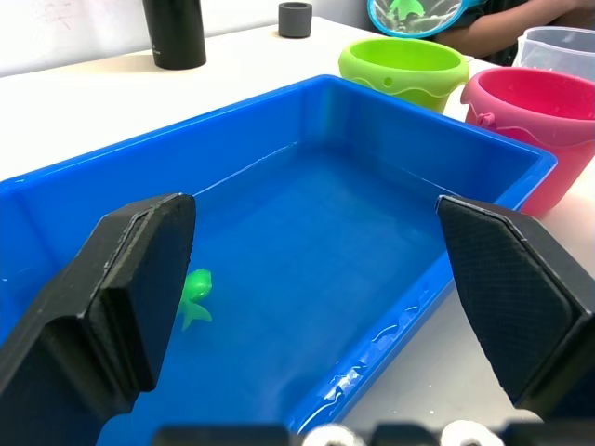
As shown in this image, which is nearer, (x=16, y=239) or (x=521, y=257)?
(x=521, y=257)

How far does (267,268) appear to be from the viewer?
0.237 m

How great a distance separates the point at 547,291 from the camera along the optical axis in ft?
0.199

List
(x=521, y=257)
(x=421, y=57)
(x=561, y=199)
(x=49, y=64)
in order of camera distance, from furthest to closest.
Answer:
(x=49, y=64) → (x=421, y=57) → (x=561, y=199) → (x=521, y=257)

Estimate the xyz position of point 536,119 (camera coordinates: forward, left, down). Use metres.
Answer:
(0.249, -0.168, -0.069)

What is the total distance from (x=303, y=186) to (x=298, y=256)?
85 mm

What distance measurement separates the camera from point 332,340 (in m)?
0.199

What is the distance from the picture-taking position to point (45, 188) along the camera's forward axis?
0.663 feet

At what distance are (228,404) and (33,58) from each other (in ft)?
1.856

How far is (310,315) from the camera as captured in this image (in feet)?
0.692

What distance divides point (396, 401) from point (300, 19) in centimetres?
68.3

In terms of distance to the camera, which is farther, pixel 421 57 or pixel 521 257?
pixel 421 57

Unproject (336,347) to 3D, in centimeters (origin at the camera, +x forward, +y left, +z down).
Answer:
(19.6, -2.2, 6.9)

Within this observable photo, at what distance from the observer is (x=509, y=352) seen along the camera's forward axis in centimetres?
7.0

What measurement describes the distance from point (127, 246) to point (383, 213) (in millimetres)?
244

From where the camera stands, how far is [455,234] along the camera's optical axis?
9.2 centimetres

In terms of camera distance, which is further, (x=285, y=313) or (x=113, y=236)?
(x=285, y=313)

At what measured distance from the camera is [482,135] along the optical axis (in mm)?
261

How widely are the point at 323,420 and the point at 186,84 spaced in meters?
0.487

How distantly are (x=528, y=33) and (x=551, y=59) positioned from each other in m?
0.048

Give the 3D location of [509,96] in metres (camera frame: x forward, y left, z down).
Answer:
(0.324, -0.195, -0.111)

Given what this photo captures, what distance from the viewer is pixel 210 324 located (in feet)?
0.660

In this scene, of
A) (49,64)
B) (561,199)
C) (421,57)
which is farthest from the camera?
(49,64)
